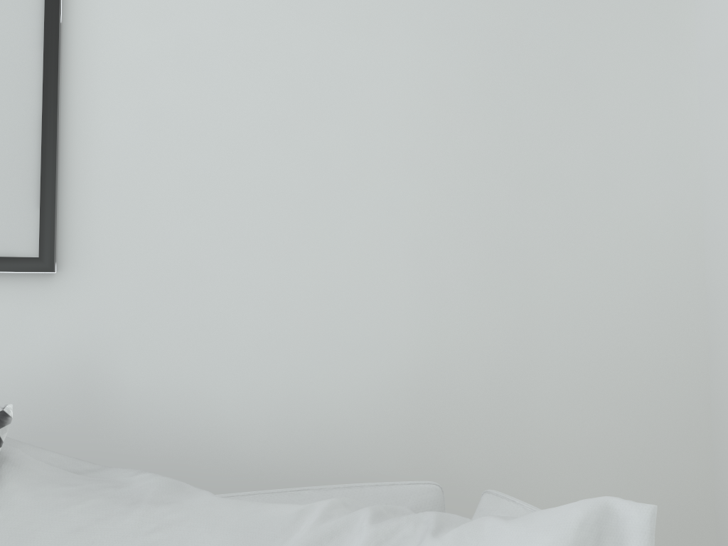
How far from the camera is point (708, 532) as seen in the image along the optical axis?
1.19 m

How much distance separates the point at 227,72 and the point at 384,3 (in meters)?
0.30

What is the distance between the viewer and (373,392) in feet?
3.30

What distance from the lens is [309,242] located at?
0.99 metres

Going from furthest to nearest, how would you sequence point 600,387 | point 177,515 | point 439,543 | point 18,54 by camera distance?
1. point 600,387
2. point 18,54
3. point 177,515
4. point 439,543

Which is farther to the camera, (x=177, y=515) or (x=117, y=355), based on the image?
(x=117, y=355)

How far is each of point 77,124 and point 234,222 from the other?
0.26m

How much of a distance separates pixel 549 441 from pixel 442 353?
256mm

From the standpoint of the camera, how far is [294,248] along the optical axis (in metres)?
0.98

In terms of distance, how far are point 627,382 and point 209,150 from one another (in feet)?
2.75

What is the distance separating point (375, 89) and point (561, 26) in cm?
39

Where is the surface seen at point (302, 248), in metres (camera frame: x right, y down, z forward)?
(-0.10, -0.04, 0.98)

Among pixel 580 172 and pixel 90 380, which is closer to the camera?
pixel 90 380

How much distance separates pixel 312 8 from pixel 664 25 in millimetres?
707

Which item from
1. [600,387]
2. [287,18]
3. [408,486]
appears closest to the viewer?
[408,486]

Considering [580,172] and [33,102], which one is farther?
[580,172]

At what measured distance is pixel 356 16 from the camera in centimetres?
103

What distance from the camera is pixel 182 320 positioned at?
92 cm

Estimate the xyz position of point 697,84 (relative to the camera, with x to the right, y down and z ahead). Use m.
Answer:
(0.66, -0.37, 1.25)

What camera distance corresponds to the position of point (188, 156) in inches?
37.0

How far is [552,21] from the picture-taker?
1.15 meters

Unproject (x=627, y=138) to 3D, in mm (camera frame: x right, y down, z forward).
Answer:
(497, -254, 1189)

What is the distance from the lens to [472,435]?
1.05 meters
